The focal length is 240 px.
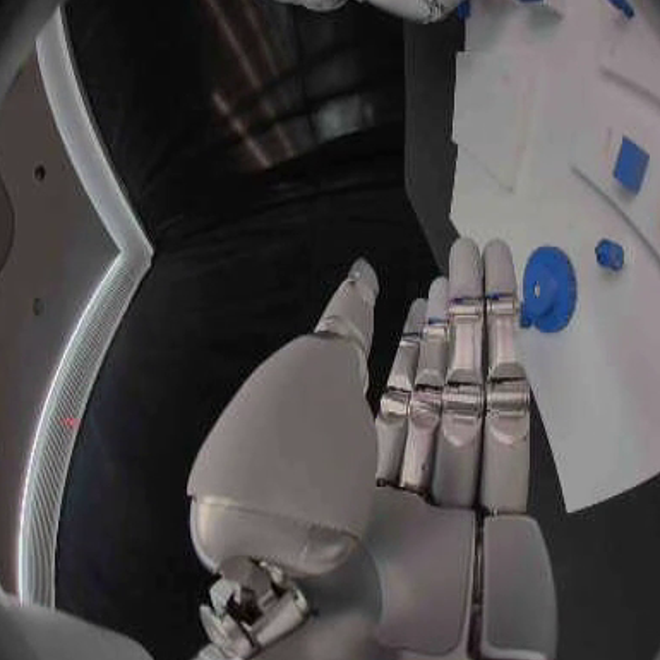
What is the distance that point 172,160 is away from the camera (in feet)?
3.178

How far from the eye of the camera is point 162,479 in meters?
0.627

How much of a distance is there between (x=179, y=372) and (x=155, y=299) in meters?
0.611

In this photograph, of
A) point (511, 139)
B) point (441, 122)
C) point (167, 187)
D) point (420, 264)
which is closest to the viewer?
point (511, 139)

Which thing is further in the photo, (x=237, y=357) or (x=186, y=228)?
(x=186, y=228)

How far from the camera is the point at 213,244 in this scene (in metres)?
1.169

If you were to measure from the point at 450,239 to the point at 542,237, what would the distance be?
18.5 centimetres

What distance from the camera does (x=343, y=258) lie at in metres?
0.820

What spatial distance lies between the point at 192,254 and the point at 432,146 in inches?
51.70

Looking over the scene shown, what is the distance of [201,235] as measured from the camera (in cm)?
127.8

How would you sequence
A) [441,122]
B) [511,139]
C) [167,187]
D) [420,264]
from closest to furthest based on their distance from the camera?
[511,139], [441,122], [420,264], [167,187]

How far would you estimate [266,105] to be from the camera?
2.588ft

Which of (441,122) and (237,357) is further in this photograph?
(237,357)

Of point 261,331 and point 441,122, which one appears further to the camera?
point 261,331

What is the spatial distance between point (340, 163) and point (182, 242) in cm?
108.3

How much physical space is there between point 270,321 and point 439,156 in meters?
0.640

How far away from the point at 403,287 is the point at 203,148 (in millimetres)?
1077

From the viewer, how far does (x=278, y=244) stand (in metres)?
0.971

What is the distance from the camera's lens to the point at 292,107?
792 mm

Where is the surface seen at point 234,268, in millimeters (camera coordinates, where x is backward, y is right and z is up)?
(-997, -430, 224)

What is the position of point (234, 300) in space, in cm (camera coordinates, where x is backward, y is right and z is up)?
(-89.3, -38.2, 9.6)

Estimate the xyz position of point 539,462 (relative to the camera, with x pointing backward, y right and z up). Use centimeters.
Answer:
(-15.6, 20.5, -10.2)

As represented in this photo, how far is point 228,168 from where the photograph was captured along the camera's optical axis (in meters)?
1.031
